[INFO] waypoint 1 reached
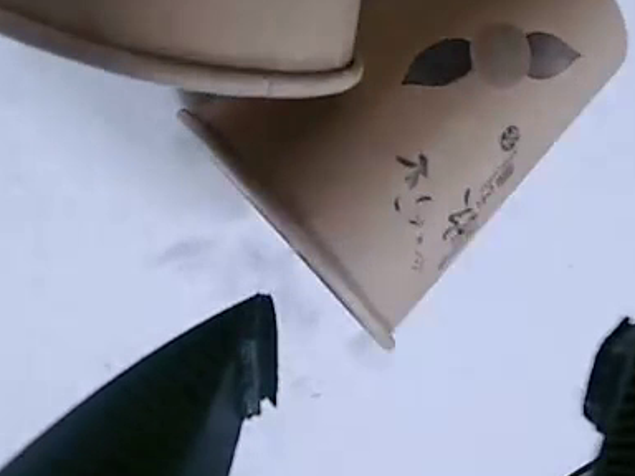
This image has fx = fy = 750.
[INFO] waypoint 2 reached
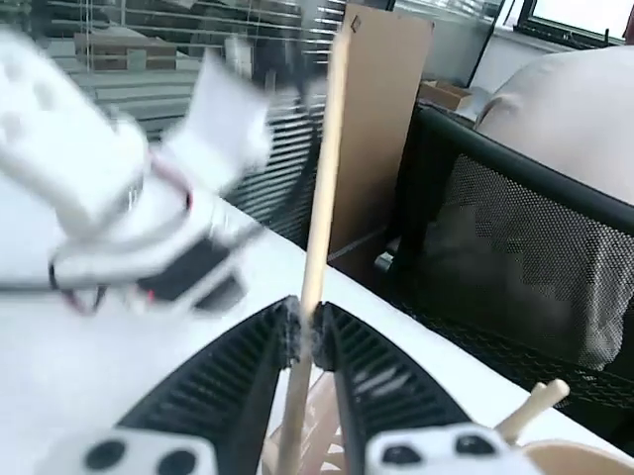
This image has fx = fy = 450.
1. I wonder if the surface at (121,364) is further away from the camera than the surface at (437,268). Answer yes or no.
no
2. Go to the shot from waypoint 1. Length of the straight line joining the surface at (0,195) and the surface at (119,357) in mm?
86 mm
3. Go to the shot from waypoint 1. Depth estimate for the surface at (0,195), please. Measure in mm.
191 mm
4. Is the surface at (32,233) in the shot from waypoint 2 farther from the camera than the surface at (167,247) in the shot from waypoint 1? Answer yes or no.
yes
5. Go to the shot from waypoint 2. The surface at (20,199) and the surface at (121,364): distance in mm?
305 mm
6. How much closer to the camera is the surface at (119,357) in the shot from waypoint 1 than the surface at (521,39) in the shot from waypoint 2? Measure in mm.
2861 mm
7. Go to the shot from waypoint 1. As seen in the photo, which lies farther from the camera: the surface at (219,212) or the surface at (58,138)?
the surface at (219,212)
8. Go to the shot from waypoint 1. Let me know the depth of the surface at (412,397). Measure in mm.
399 mm
